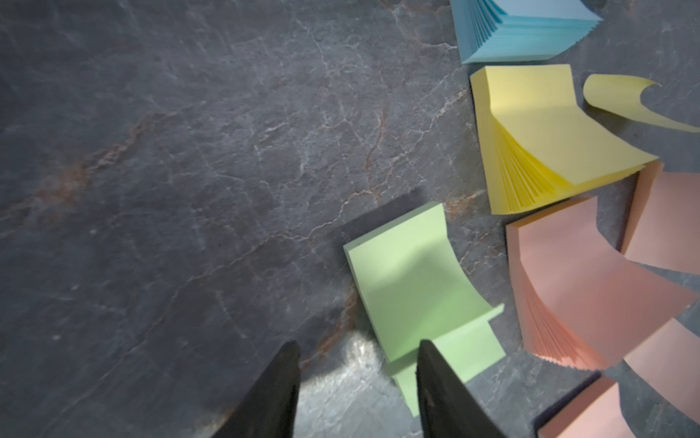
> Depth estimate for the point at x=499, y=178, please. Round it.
5 in
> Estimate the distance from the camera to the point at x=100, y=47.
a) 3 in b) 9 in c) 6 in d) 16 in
a
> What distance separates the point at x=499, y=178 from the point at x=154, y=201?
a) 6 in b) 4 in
a
